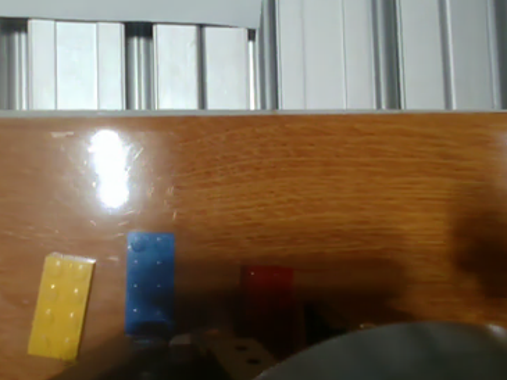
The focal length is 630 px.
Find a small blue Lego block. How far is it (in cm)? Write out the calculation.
Location: (149, 246)
Endpoints: (127, 284), (174, 284)
Apparent span = 174 - 127 = 47 px
Physical span: about 1.6 cm
Distance = focal length * physical span / apparent span = 630 * 1.6 / 47 = 21.4 cm
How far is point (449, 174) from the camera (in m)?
0.228
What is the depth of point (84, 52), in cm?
22.7
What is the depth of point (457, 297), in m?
0.224
